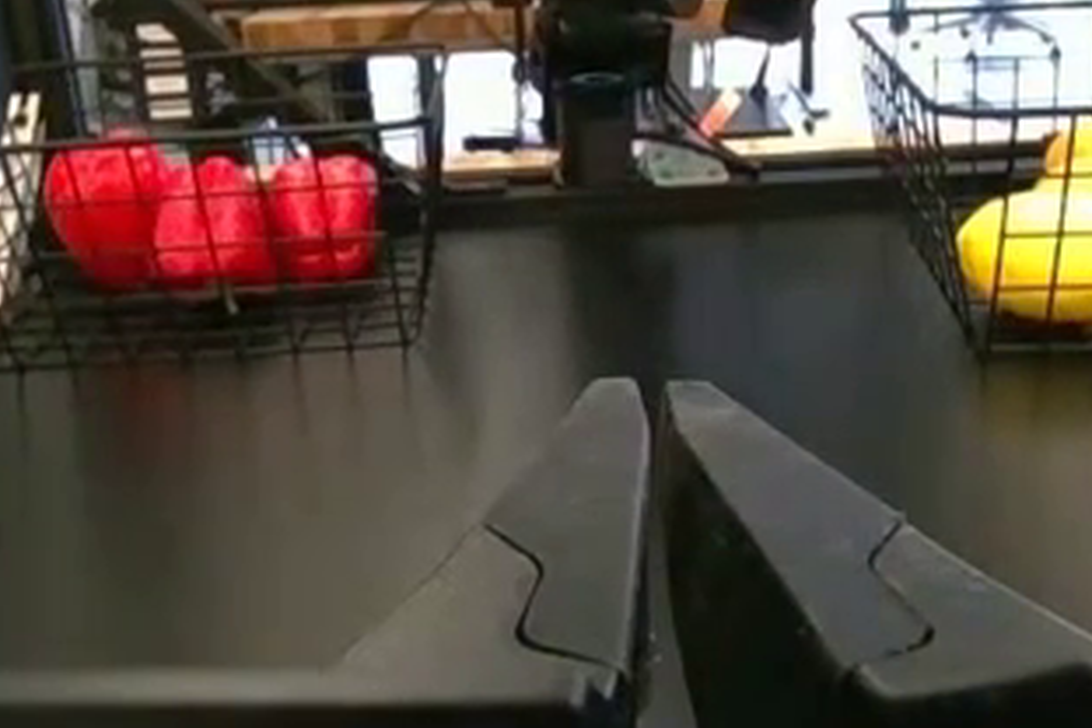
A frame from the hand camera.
- width of the red bell pepper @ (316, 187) more than 8 cm?
= no
- If the robot picked up the red bell pepper, which horizontal direction would it need to carry it to reach the lemon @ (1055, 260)?
= right
